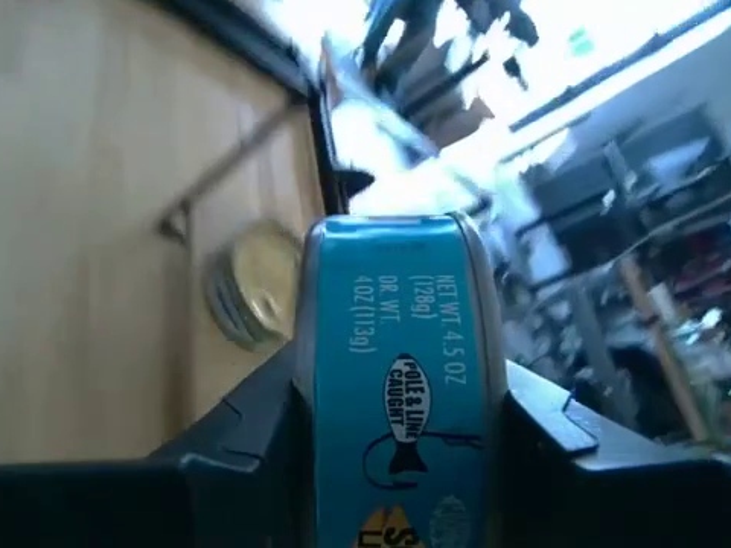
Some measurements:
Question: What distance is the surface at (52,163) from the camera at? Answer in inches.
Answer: approximately 12.2 in

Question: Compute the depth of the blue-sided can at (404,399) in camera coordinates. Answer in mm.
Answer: approximately 77 mm

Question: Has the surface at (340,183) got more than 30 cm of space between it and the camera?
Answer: yes

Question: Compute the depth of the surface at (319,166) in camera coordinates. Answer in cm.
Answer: approximately 57.0 cm

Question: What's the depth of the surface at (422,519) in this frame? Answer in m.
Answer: approximately 0.075 m

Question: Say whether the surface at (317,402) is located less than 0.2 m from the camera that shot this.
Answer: yes

